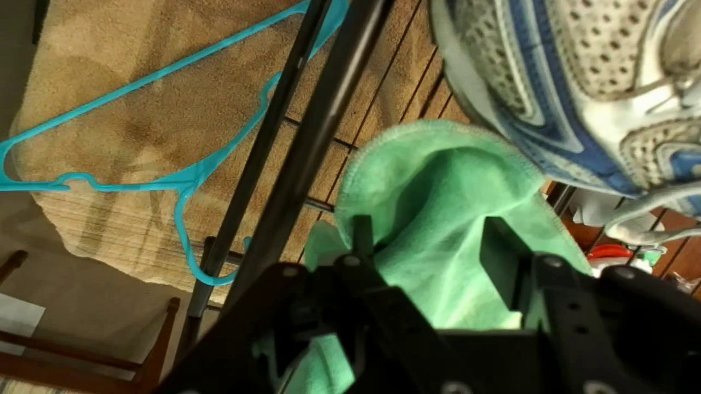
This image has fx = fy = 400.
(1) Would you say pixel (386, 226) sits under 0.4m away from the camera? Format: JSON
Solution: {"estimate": true}
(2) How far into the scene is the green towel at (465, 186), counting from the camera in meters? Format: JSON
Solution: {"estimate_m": 0.163}
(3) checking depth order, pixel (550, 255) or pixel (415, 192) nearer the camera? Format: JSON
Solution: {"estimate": "pixel (550, 255)"}
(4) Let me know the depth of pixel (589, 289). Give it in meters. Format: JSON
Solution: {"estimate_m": 0.119}
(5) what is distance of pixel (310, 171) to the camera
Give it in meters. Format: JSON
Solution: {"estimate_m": 0.157}
